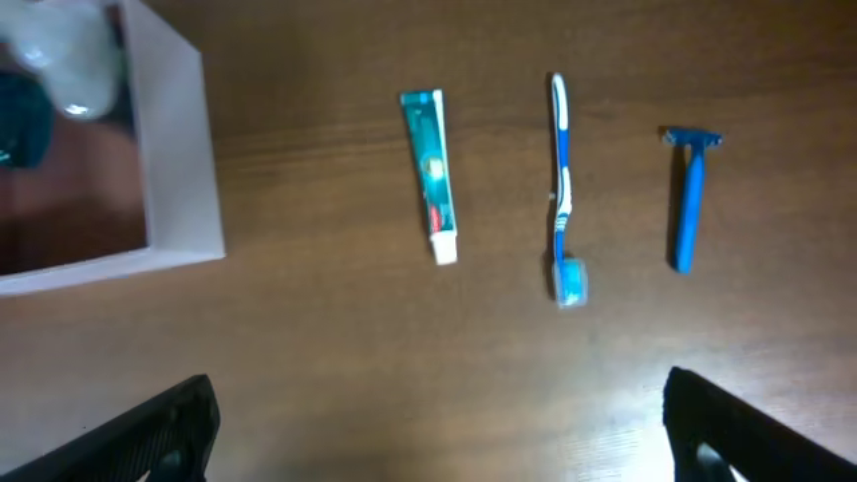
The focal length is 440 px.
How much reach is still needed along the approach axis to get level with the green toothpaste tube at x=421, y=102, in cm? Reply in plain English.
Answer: For the fingertips to be even with the green toothpaste tube at x=421, y=102, the arm must advance 31.0 cm.
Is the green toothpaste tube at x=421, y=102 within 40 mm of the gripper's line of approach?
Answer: Yes.
